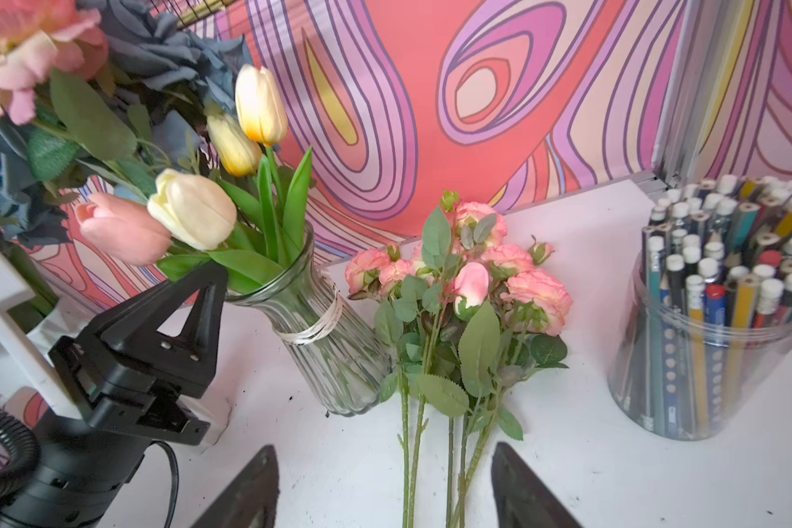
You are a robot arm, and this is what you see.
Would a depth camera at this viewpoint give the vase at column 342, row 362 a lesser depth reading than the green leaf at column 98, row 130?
no
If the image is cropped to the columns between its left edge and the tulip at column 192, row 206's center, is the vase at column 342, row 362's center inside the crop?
no
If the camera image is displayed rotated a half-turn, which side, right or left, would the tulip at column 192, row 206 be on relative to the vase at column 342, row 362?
right
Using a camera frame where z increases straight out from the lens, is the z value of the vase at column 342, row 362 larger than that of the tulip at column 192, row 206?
yes
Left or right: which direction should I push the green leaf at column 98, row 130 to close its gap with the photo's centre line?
right
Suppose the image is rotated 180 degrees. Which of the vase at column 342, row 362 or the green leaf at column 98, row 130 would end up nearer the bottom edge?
the green leaf
